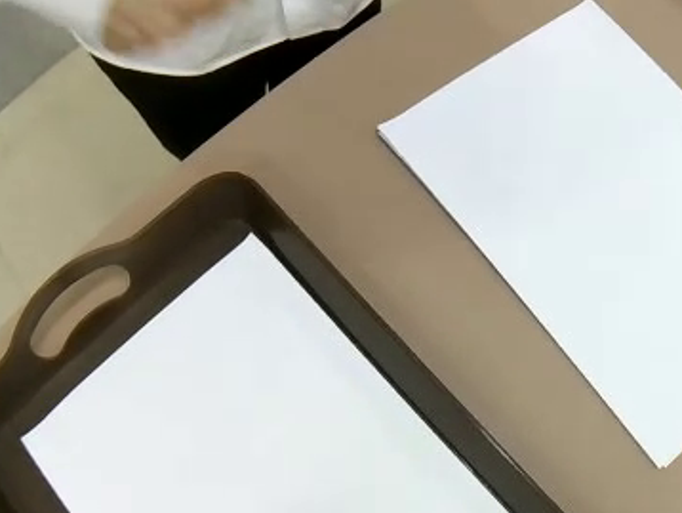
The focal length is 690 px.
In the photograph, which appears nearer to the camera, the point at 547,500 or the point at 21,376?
the point at 547,500

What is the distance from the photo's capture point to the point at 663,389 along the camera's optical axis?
0.402 meters

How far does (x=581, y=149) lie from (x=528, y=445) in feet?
0.691

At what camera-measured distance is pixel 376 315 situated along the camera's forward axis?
41.0 centimetres

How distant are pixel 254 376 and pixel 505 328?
0.162 meters

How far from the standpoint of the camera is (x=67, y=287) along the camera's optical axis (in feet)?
1.423

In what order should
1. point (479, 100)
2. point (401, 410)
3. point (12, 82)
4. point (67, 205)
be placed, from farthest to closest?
point (12, 82) > point (67, 205) > point (479, 100) > point (401, 410)

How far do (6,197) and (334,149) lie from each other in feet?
4.234

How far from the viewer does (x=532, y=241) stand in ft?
1.452

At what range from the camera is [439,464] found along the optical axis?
39.7 centimetres

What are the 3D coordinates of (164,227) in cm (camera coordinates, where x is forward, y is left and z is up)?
(44.6, 11.7, 2.0)

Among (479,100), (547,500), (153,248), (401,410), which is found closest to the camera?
(547,500)

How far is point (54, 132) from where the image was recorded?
1.537 metres

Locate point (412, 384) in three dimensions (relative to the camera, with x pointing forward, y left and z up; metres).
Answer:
(0.406, -0.042, -0.076)

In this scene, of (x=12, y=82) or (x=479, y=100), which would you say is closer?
(x=479, y=100)

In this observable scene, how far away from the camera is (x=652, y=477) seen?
384 millimetres

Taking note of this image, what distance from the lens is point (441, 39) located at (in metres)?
0.503

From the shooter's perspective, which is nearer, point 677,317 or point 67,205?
point 677,317

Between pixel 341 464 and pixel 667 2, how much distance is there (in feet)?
1.465

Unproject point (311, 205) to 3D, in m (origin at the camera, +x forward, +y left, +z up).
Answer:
(0.465, 0.020, 0.035)

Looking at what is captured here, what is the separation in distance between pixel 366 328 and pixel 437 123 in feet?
0.526

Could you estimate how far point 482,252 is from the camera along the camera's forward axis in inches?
17.42
